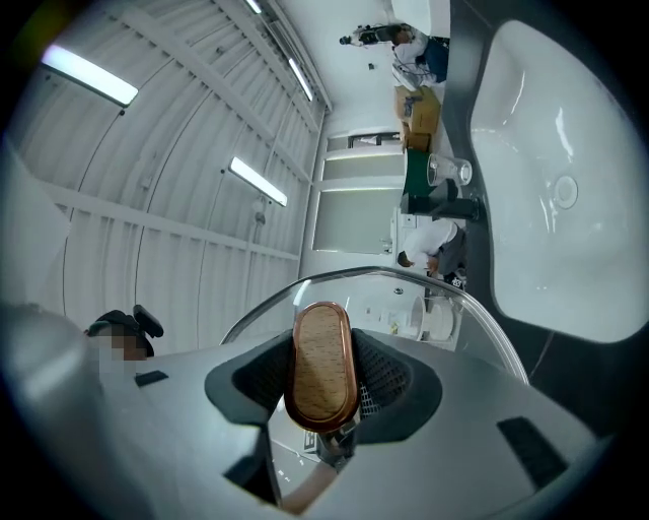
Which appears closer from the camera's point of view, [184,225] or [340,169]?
[184,225]

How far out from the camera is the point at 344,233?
10.737 feet

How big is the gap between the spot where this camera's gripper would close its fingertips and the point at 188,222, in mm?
1998

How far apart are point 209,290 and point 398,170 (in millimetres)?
4185

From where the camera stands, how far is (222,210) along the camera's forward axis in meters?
1.746

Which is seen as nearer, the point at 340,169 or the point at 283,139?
the point at 283,139

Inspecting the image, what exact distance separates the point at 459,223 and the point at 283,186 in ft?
9.959

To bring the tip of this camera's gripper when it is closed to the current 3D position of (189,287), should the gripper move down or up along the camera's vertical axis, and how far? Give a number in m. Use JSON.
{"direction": "down", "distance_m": 0.307}

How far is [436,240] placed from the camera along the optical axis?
1319mm

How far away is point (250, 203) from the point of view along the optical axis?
2180mm

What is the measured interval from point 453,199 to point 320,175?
403.6 centimetres

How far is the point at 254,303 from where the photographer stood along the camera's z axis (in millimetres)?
2396

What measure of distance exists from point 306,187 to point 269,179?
3.829ft

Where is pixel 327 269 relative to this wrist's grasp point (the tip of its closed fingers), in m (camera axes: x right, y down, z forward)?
(0.061, 0.229, 3.099)

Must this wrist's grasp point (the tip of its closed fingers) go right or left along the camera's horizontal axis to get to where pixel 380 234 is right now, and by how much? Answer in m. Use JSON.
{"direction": "right", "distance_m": 1.148}

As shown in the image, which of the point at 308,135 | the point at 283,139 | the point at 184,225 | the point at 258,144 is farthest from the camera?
the point at 308,135

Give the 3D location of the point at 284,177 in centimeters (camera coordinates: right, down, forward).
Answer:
(-82.1, -162.4, 289.0)

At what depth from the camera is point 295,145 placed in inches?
120.09

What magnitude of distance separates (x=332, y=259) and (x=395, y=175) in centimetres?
239.6

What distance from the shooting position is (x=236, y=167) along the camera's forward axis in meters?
1.498

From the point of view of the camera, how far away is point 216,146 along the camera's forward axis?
146.8 cm

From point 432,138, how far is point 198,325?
180.81 inches

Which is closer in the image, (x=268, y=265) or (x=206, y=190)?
(x=206, y=190)

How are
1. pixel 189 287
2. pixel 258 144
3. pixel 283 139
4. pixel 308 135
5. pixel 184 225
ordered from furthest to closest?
pixel 308 135
pixel 283 139
pixel 258 144
pixel 189 287
pixel 184 225

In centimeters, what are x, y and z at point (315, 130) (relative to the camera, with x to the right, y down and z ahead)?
(-23.8, -349.8, 355.4)

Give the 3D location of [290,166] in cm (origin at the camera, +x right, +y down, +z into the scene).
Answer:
(-71.3, -189.7, 291.1)

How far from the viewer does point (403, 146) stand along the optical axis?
2.475 metres
